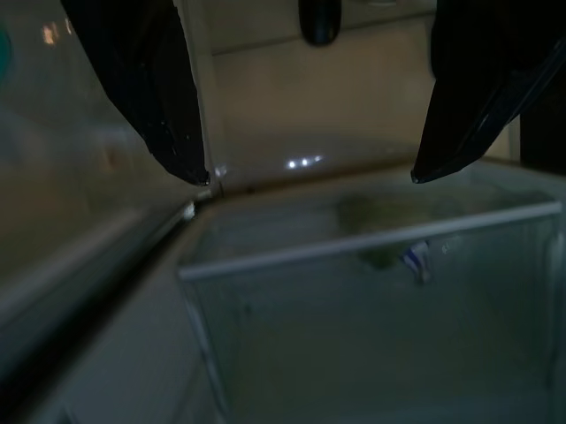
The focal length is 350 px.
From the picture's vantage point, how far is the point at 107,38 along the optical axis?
0.064 m

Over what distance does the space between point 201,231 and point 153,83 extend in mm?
413

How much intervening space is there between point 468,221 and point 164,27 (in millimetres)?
394

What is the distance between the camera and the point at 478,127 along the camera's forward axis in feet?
0.256

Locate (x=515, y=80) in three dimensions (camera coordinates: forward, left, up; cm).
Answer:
(6.8, -4.5, 2.7)

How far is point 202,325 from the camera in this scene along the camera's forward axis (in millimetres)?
408

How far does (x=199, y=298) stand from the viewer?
40.7 cm

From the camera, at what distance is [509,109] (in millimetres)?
74

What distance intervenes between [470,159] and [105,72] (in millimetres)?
86

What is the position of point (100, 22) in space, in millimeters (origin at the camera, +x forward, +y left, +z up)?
(63, 33, 36)

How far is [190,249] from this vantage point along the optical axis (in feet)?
1.375

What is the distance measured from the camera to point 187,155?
91mm

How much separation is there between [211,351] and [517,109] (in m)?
0.416

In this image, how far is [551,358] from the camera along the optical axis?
42.1 cm

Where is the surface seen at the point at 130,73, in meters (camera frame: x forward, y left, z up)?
(0.068, 0.030, 0.028)

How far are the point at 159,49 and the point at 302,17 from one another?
0.686 metres

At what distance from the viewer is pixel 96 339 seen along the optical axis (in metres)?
0.214
